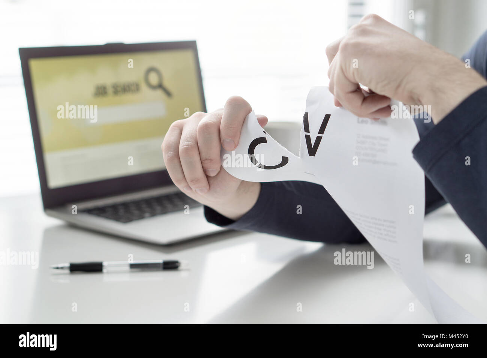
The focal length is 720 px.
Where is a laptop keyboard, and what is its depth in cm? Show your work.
Location: (144, 208)
Edge pixels: (82, 211), (200, 204)
Apparent size = √((200 - 82)² + (211 - 204)²) = 118 px
Actual size ≈ 14.9 cm
Distance from the camera = focal length · actual size / apparent size = 720 · 14.9 / 118 = 90.9 cm
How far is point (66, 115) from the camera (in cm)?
94.7
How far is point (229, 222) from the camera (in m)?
0.76
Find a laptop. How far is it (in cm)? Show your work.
Location: (114, 136)
Edge pixels: (89, 47), (143, 239)
Apparent size = √((143 - 89)² + (239 - 47)²) = 199 px
Actual size ≈ 27.0 cm
Distance from the camera = focal length · actual size / apparent size = 720 · 27.0 / 199 = 97.7 cm
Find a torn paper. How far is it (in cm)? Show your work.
Location: (356, 184)
Edge pixels: (253, 112), (478, 321)
Apparent size = √((478 - 253)² + (321 - 112)²) = 307 px
Actual size ≈ 27.4 cm
Distance from the camera = focal length · actual size / apparent size = 720 · 27.4 / 307 = 64.3 cm
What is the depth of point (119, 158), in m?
0.99
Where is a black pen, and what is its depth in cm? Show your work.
Location: (120, 265)
Edge pixels: (50, 267), (180, 264)
Apparent size = √((180 - 50)² + (267 - 264)²) = 130 px
Actual size ≈ 13.4 cm
Distance from the camera = focal length · actual size / apparent size = 720 · 13.4 / 130 = 74.2 cm
